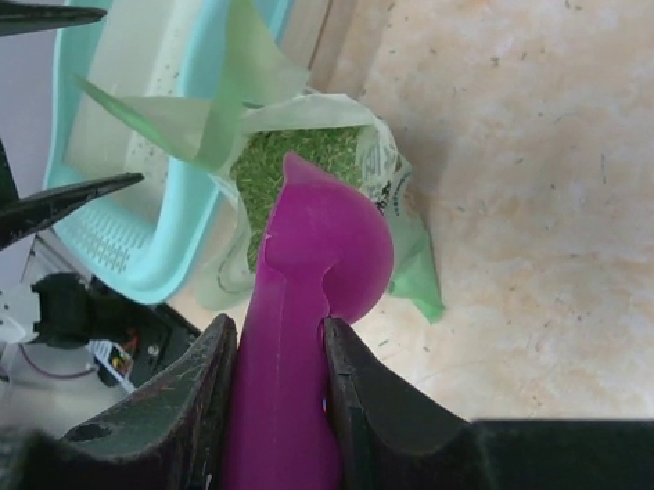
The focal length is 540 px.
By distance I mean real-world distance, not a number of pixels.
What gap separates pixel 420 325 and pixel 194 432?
450 mm

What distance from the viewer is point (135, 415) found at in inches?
3.15

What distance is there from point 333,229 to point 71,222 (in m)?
0.598

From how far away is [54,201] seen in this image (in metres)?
0.273

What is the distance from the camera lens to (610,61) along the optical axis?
0.447m

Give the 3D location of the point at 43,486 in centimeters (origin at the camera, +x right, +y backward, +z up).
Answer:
(-1.9, -3.4, -1.6)

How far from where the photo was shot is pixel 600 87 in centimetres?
44.8

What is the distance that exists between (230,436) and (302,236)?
83 millimetres

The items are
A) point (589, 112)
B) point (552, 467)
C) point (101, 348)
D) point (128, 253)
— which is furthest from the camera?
point (101, 348)

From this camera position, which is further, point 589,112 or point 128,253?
point 128,253

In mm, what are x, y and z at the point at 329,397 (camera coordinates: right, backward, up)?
(0, -119, -34)

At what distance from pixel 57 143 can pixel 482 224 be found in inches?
21.65

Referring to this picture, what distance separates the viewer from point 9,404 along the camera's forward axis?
0.916m

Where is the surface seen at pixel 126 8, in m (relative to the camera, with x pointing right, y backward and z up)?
(-0.272, -0.723, 0.320)

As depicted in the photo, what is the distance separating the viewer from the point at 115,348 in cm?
75.6

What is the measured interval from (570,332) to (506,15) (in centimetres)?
28.6

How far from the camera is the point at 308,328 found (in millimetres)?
137

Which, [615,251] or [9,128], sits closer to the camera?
[615,251]

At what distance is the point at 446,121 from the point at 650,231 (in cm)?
19.8

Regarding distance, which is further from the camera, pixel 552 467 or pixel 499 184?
pixel 499 184

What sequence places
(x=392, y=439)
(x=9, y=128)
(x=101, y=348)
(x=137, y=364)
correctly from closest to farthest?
(x=392, y=439) → (x=137, y=364) → (x=101, y=348) → (x=9, y=128)

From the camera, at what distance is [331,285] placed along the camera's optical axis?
0.173m

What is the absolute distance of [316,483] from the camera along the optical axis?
97 mm
